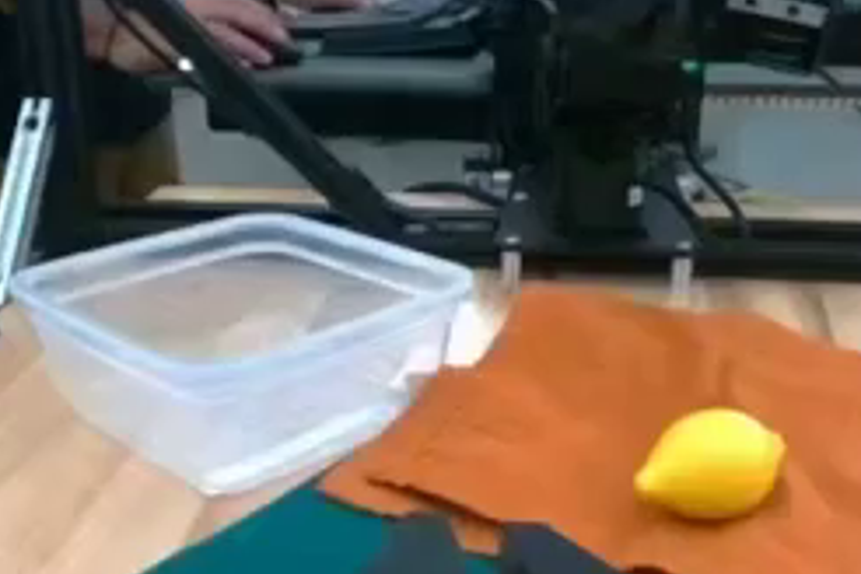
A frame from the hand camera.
Measure the width of the toy fruit seen at column 708, row 481 from the image.
1.8 inches

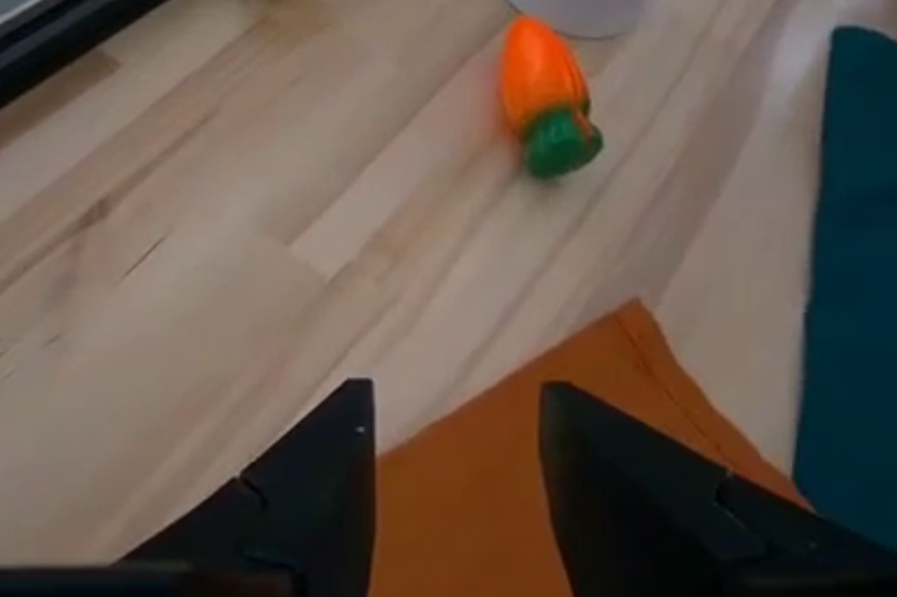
Measure the width of the carrot from the image.
1.5 inches

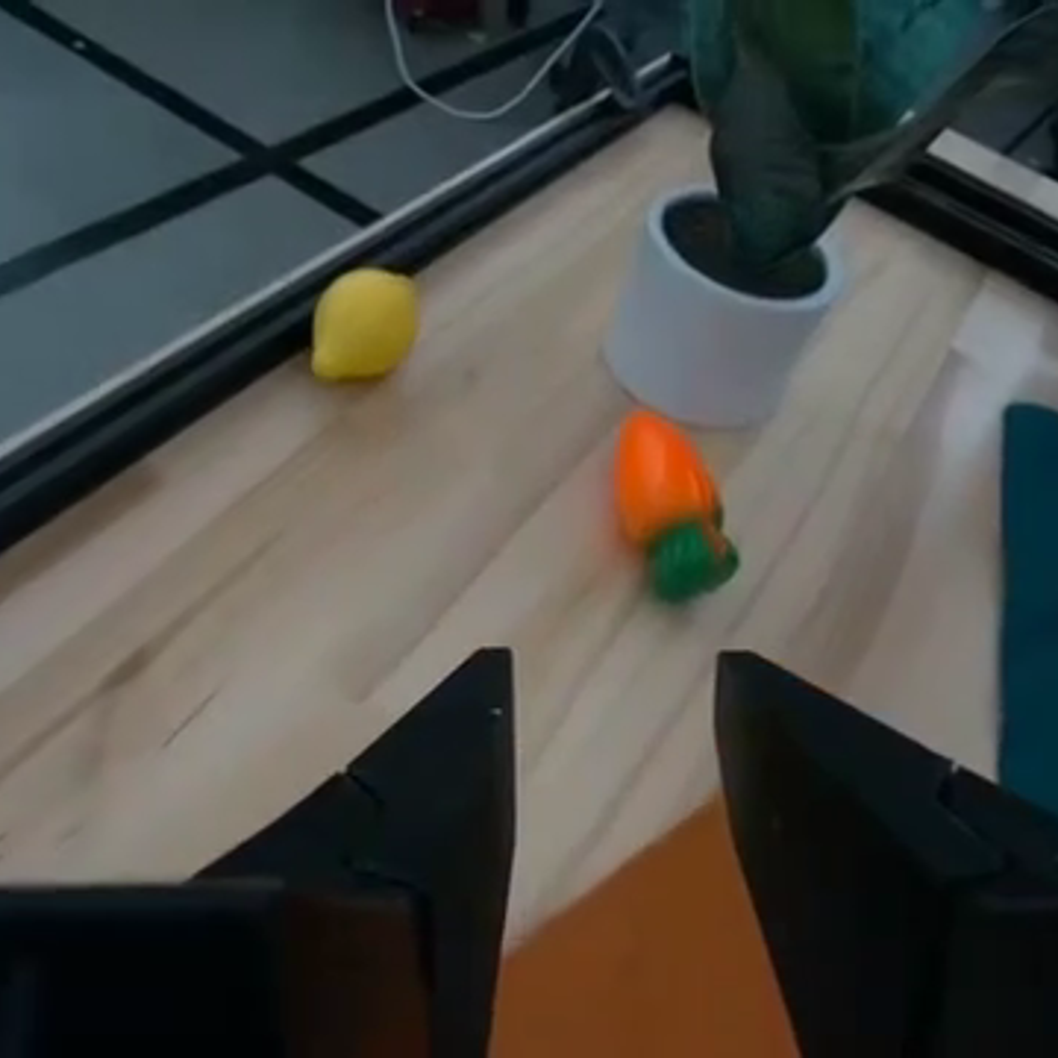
Measure the width of the yellow fruit from the image.
1.7 inches

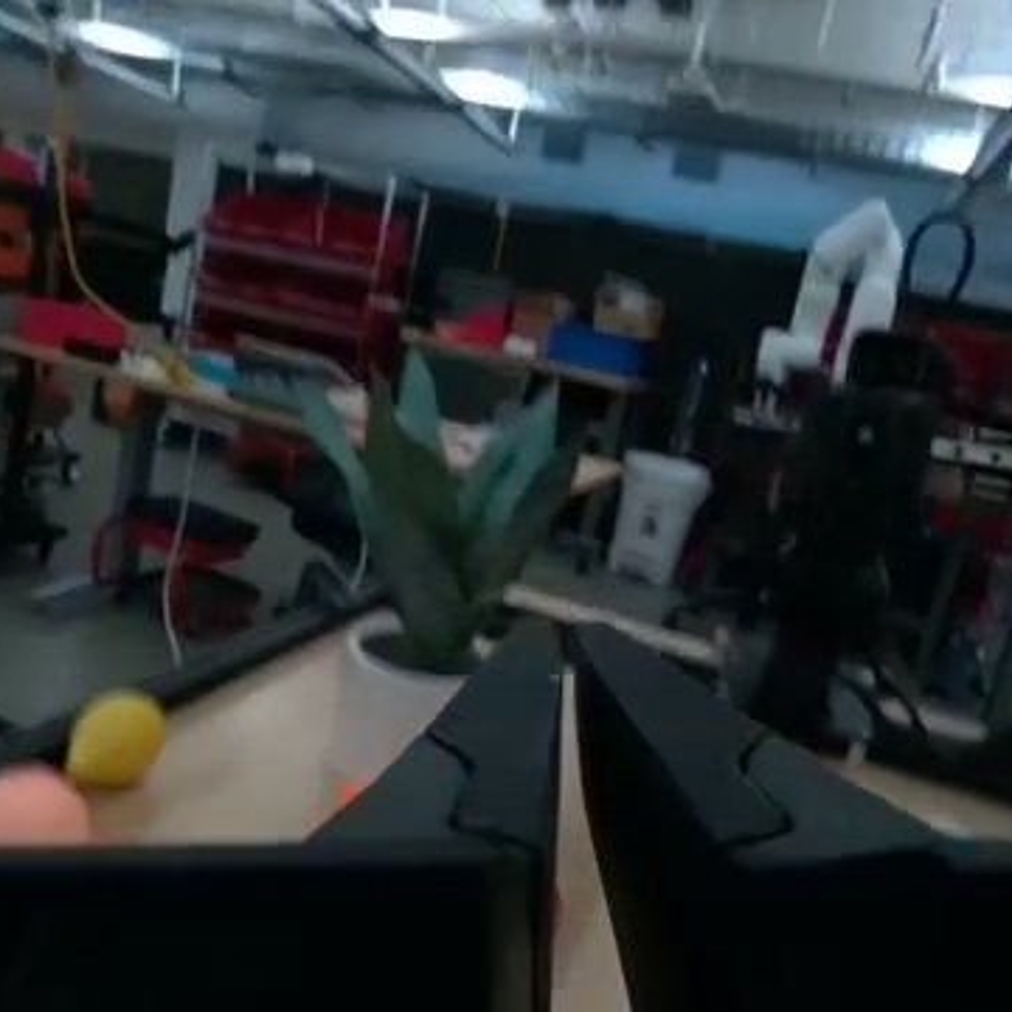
Measure the width of the yellow lemon from the image.
1.8 inches

